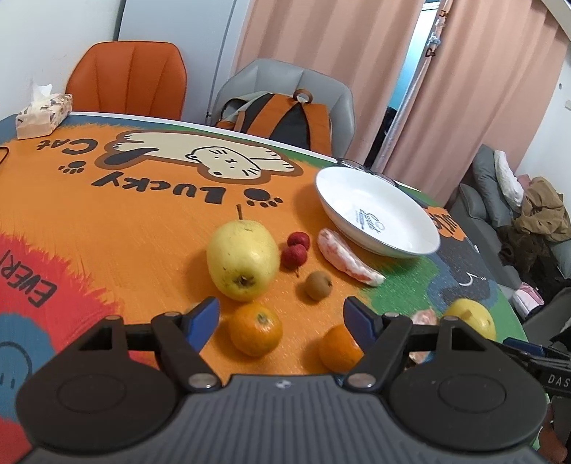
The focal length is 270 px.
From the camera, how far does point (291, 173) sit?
0.456m

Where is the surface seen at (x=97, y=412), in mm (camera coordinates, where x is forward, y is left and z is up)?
(39, 42, -40)

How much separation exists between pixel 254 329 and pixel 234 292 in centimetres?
3.5

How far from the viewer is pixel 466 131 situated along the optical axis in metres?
1.572

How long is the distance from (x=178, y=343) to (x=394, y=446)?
0.067 metres

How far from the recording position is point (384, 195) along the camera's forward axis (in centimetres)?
44.4

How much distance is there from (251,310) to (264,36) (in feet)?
5.111

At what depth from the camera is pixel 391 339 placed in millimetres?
80

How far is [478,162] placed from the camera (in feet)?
5.705

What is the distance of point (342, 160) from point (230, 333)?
0.450 meters

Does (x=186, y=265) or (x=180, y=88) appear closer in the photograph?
(x=186, y=265)

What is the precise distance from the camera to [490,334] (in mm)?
205

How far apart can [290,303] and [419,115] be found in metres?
1.731

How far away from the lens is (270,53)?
4.235 feet

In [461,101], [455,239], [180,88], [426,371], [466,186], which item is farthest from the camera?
[466,186]

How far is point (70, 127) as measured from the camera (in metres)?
0.386

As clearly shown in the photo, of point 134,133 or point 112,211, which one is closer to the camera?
point 112,211

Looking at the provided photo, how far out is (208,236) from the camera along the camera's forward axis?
0.279 m

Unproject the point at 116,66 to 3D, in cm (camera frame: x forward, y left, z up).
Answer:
(73.6, 63.7, 63.2)

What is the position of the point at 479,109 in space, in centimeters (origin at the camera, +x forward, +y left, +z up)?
(145.3, -141.4, 89.9)

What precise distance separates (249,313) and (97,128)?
1.571ft

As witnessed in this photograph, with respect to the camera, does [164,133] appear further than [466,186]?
No

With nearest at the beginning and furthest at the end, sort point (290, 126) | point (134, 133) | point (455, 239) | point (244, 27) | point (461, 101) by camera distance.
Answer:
point (134, 133)
point (455, 239)
point (290, 126)
point (244, 27)
point (461, 101)
